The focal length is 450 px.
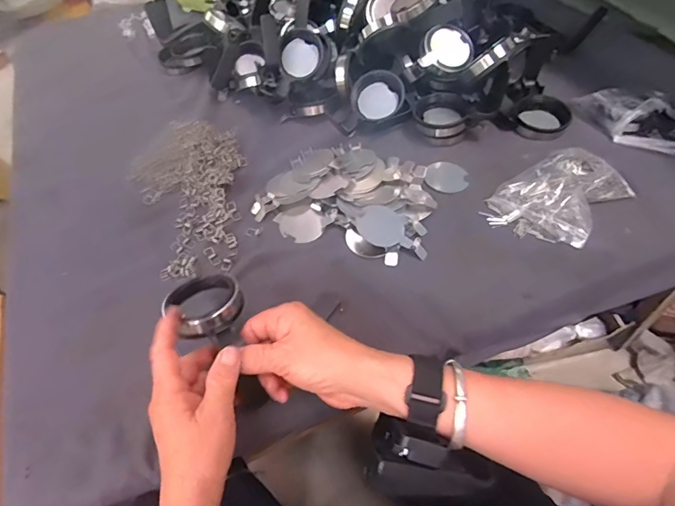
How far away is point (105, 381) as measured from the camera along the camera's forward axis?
1.394 ft

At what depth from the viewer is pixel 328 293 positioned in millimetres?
481

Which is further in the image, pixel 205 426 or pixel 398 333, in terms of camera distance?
pixel 398 333

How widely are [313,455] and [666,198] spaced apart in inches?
24.59

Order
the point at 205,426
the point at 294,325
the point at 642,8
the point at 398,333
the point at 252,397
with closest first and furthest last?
the point at 205,426 → the point at 294,325 → the point at 252,397 → the point at 398,333 → the point at 642,8

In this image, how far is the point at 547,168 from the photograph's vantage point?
0.551m

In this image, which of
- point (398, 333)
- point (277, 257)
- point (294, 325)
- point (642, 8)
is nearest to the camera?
point (294, 325)

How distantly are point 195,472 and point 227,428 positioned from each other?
0.036m

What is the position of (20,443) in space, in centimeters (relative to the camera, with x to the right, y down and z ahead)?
(-28.6, 17.2, 37.8)

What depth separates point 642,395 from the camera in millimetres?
783

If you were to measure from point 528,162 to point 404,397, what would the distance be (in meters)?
0.407

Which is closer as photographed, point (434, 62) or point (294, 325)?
point (294, 325)

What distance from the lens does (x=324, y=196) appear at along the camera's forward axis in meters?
0.538

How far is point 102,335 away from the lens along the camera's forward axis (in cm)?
45.5

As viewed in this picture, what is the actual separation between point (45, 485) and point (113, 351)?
131mm

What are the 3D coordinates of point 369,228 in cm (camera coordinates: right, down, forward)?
(3.4, -2.8, 50.4)

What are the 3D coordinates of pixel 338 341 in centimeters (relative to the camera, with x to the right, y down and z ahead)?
(0.0, 6.7, 33.8)

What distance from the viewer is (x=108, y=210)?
541 millimetres

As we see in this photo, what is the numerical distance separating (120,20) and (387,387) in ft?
2.985

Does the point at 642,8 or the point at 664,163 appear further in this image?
the point at 642,8

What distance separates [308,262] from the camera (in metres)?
0.499

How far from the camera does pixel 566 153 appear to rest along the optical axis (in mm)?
562

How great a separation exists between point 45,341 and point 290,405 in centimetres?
26.6
